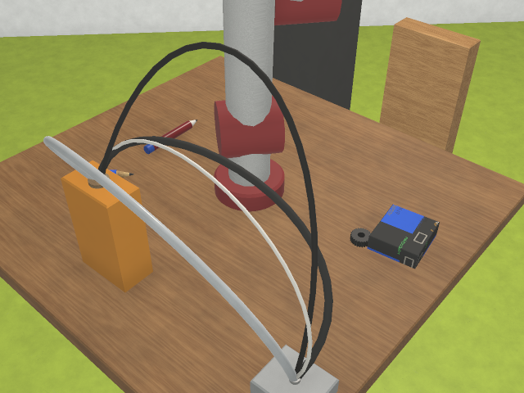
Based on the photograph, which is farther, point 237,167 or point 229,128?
point 229,128

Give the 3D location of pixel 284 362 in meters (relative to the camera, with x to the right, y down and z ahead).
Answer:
(0.024, 0.178, 0.639)

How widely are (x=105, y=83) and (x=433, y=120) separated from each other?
172.8 cm

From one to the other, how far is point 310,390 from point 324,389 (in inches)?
0.62

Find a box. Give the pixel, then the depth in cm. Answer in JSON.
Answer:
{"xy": [403, 236], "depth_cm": 85.3}

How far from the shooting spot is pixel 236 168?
69.1 centimetres

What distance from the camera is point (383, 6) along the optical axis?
3681 mm

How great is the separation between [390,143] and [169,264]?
1.556 ft

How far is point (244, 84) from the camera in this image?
0.807 meters

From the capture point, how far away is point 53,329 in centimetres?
192.4

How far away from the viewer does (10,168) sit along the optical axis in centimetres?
102.2

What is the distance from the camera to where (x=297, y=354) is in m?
0.698

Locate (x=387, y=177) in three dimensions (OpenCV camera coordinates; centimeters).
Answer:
(21.2, -3.3, 100.5)

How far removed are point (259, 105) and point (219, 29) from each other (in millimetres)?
3010

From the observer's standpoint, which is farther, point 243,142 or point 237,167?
point 243,142

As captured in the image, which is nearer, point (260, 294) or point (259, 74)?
point (259, 74)

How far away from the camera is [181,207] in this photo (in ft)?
3.093

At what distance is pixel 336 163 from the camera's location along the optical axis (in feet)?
3.396
